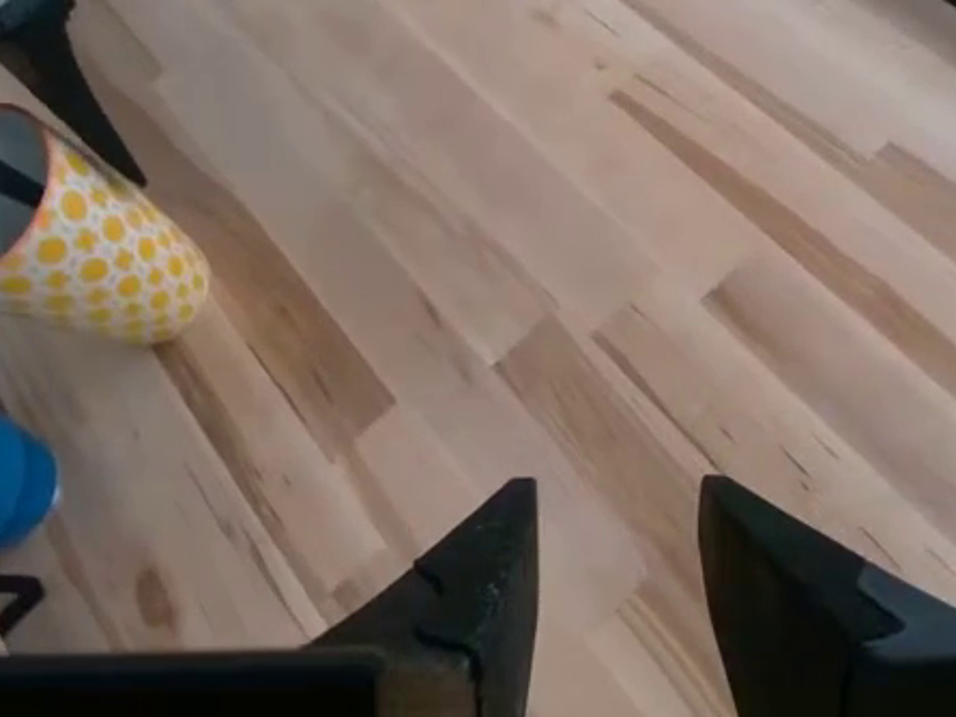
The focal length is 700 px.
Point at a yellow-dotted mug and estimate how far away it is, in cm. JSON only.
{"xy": [84, 265], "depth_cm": 29.9}
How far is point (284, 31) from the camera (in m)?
0.415
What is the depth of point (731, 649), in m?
0.090
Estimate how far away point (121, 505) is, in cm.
35.5
